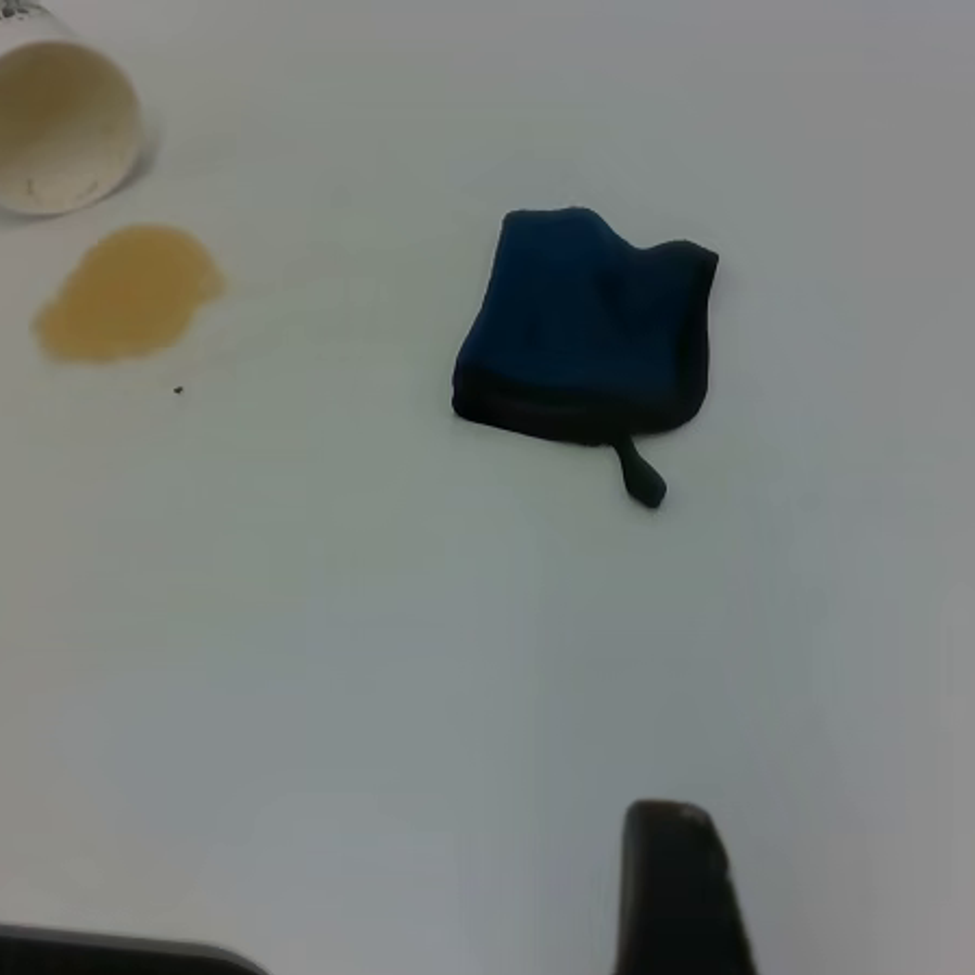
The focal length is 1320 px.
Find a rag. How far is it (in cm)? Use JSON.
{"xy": [587, 324], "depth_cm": 58.9}
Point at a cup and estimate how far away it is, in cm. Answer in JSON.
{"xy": [44, 107], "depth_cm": 62.1}
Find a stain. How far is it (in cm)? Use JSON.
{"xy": [127, 292], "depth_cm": 62.0}
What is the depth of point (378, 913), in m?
0.466
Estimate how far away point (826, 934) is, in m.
0.461
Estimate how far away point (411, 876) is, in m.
0.473
